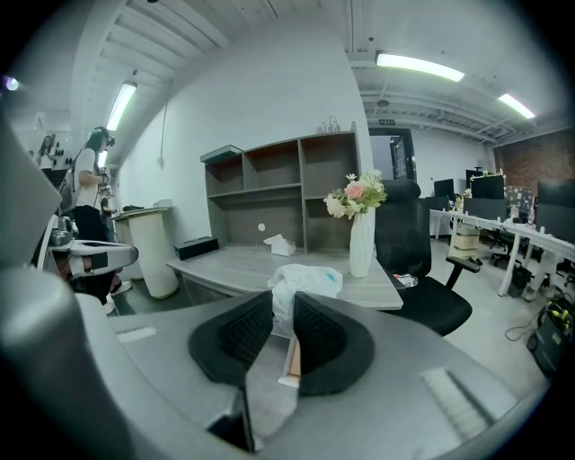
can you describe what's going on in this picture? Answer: it's a wide fisheye view of an office, with a gripper in front holding or reaching toward a crumpled whitish plastic bag. behind it is a greyish desk with shelves, a vase of flowers and a black office chair. someone is standing off to the left, and there are more desks with monitors on the right.
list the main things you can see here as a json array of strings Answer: ["desk", "shelf unit", "vase", "flowers", "office chair", "plastic bag", "person", "monitors", "ceiling lights", "gripper"]
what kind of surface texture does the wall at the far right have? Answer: reddish-brown brick
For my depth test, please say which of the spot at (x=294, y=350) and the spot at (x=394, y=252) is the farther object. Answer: the spot at (x=394, y=252)
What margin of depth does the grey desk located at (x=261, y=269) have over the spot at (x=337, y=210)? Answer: 148mm
